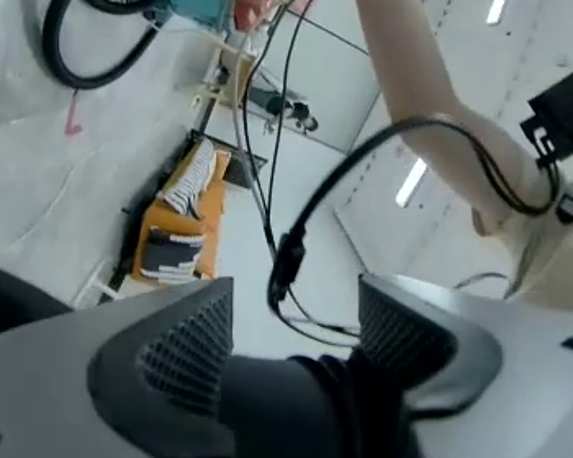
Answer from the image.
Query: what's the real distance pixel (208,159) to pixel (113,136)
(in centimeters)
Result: The distance is about 153.1 cm.
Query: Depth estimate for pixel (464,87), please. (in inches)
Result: Around 87.2 in.
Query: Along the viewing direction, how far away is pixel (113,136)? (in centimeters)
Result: I'd say 87.6 cm.
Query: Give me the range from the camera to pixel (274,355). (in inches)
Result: It's about 69.6 in away.
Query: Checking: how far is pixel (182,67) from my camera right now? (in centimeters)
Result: Somewhere near 132.6 cm.
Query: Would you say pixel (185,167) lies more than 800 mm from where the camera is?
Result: Yes
